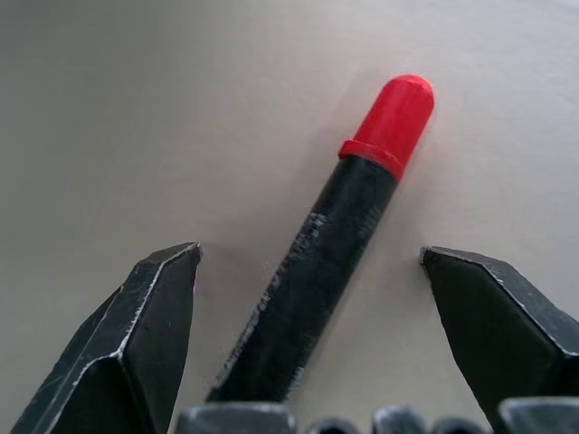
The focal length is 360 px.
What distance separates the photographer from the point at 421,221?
10.6 cm

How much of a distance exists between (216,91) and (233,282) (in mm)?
62

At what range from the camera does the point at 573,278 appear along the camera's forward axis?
10.0 centimetres

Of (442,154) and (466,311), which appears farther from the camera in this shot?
(442,154)

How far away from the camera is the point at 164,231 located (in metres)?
0.107

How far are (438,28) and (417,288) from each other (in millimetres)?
87

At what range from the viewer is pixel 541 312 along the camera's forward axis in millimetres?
62

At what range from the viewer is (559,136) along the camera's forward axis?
10.8cm

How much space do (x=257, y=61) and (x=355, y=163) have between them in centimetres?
5.3

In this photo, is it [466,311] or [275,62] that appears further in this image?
[275,62]

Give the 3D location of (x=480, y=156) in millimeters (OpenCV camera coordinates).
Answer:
(60, -18, 109)

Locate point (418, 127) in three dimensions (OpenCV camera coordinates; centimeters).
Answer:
(3.8, -2.5, 10.1)

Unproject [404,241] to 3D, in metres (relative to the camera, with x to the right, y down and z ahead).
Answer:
(0.035, 0.007, 0.105)

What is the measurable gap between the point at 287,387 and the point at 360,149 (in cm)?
6.3

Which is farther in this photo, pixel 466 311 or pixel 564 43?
pixel 564 43

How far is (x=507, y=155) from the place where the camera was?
4.26 inches

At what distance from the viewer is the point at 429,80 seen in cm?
11.5

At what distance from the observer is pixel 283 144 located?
11.4cm

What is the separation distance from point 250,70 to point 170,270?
0.244ft

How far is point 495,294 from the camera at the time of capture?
0.069 meters

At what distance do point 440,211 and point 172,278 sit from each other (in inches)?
3.07
